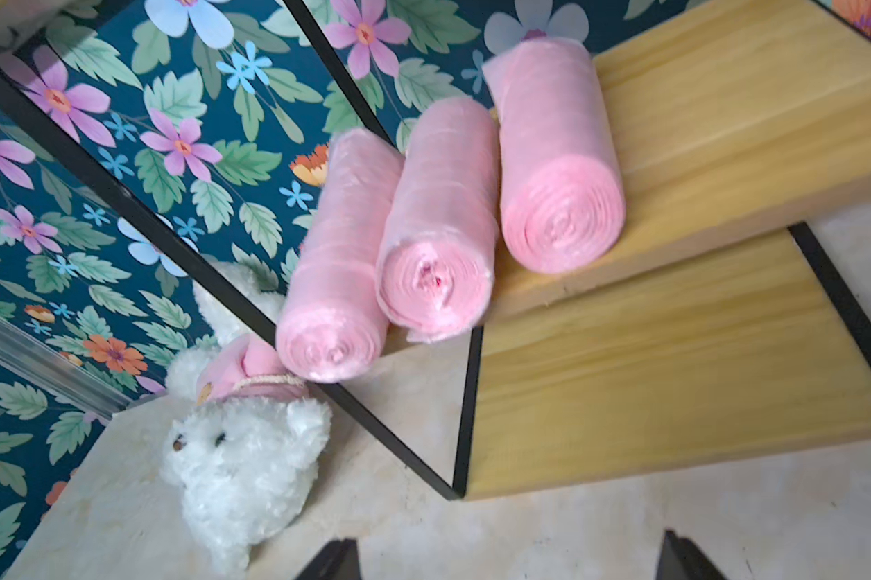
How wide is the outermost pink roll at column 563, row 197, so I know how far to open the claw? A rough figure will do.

About 4 centimeters.

